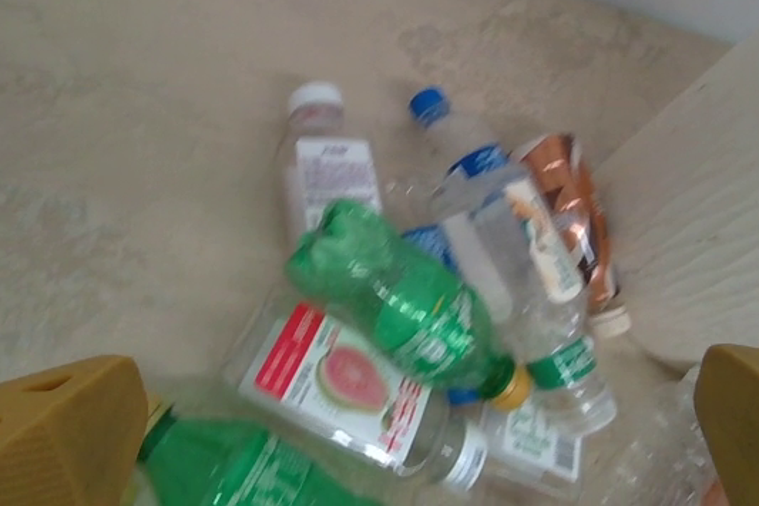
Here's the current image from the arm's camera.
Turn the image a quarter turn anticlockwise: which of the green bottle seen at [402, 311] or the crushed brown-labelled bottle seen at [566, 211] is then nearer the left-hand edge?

The crushed brown-labelled bottle

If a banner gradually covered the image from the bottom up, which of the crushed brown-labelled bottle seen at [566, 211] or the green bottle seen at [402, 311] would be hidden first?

The green bottle

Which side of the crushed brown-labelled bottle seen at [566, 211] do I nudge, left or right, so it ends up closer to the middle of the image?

Right

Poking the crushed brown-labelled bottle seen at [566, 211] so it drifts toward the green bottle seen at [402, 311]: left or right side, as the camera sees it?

Right

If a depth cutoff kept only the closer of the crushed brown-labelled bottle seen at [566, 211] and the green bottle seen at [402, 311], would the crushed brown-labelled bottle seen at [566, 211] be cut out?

Yes

